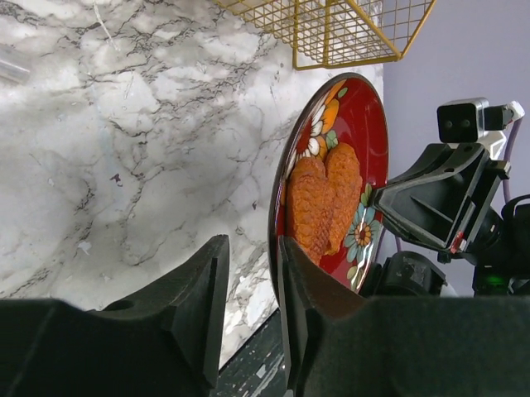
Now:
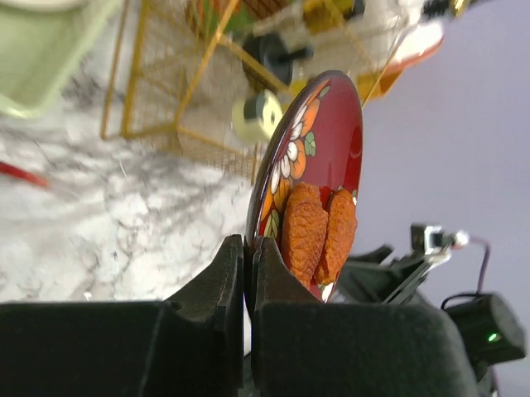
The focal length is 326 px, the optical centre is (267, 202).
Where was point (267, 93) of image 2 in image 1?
out of view
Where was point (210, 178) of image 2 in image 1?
[242, 51]
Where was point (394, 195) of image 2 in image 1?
[456, 80]
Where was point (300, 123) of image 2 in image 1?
moved
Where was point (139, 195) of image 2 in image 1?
[140, 77]
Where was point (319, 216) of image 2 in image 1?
moved
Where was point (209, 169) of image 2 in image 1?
[240, 34]
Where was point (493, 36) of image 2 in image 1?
out of view
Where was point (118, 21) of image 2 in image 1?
out of view
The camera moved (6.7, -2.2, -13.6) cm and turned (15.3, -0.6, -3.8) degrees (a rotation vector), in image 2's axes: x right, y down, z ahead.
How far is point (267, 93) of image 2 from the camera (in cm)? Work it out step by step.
In image 1: out of view, so can't triangulate
Depth: about 32.8 cm
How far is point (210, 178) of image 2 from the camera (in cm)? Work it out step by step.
In image 1: (242, 51)
Lens distortion: small
Without the rotation = (242, 51) rotated by (-15.3, 0.6, 3.8) degrees = (254, 146)
Disparity in x = 254 - 210 = 44 px
Pixels from centre = 254 - 267 = -13 px
Depth = (focal length * move right - pixels from centre * move ahead) / disparity = (326 * 6.7 - (-13) * (-13.6)) / 44 = (2184.2 - 176.8) / 44 = 2007.4 / 44 = 45.6 cm
